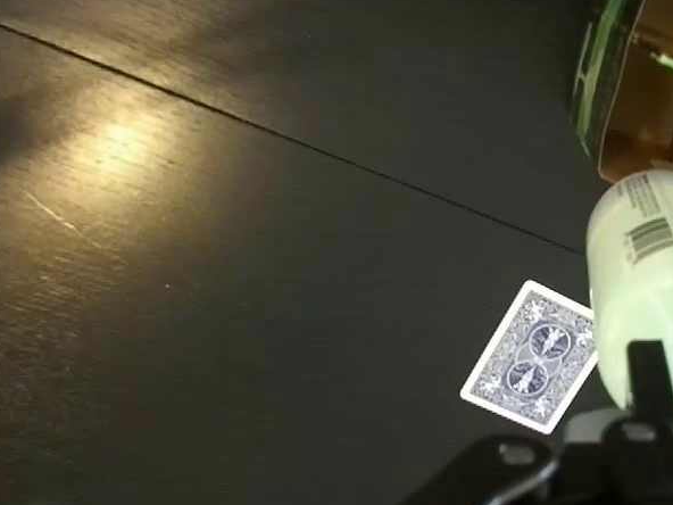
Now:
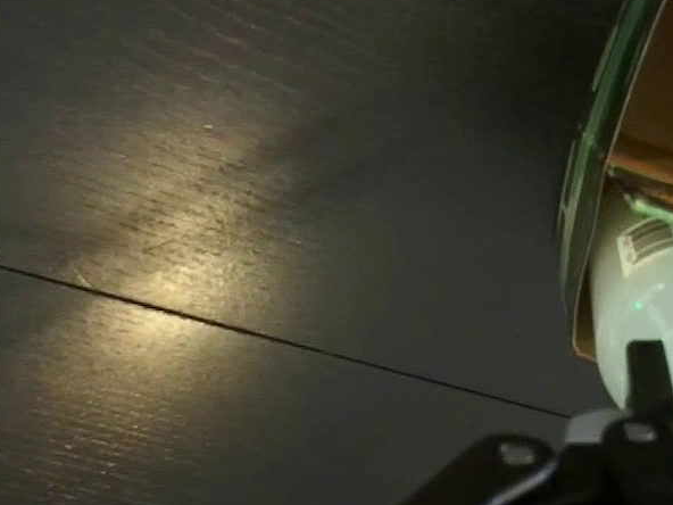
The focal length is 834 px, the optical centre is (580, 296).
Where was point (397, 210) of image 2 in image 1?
[435, 52]
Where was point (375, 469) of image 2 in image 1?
[389, 272]
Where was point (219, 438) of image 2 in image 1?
[262, 232]
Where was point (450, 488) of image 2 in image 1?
on the gripper
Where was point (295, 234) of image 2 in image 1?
[347, 63]
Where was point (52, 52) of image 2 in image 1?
out of view
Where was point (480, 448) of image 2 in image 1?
on the gripper
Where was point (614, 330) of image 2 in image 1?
moved
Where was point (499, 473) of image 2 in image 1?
on the gripper
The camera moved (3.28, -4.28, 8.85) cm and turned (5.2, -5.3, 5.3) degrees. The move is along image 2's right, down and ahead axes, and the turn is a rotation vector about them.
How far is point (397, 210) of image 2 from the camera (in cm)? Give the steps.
Same point in image 1: (435, 52)
Lens distortion: small
Corrected for the turn = (435, 52) rotated by (-5.2, 5.3, -5.3) degrees = (498, 145)
Shift in x = 498 - 397 = 101 px
Pixels from centre = 498 - 580 = -82 px
Depth = (focal length * move right - pixels from centre * move ahead) / shift = (834 * 3.28 - (-82) * 8.85) / 101 = (2735.52 - (-725.7)) / 101 = 3461.22 / 101 = 34.3 cm
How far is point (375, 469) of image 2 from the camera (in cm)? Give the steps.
Same point in image 1: (389, 272)
Lens distortion: small
Corrected for the turn = (389, 272) rotated by (-5.2, 5.3, -5.3) degrees = (470, 361)
Shift in y = 361 - 469 = -108 px
Pixels from centre = 361 - 296 = 65 px
Depth = (focal length * move down - pixels from centre * move ahead) / shift = (834 * (-4.28) - 65 * 8.85) / (-108) = (-3569.52 - 575.25) / (-108) = -4144.77 / (-108) = 38.4 cm
